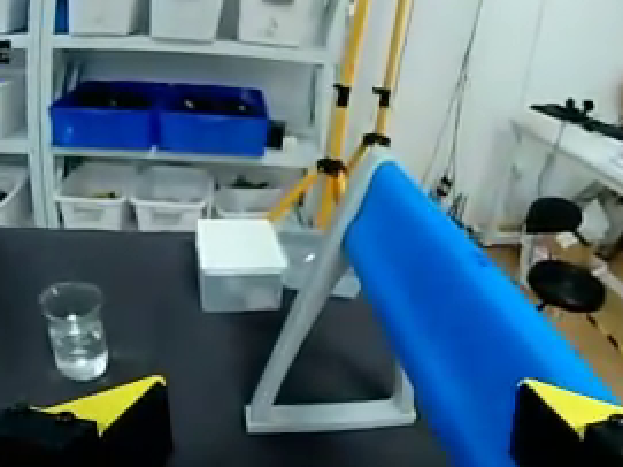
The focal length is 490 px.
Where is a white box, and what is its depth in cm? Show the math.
Location: (240, 258)
Edge pixels: (198, 265), (286, 265)
Apparent size = 286 - 198 = 88 px
Real size ≈ 10.4 cm
Depth = focal length · real size / apparent size = 490 · 10.4 / 88 = 57.9 cm
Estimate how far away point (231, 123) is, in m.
1.712
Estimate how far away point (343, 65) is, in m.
1.706
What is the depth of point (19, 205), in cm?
169.0
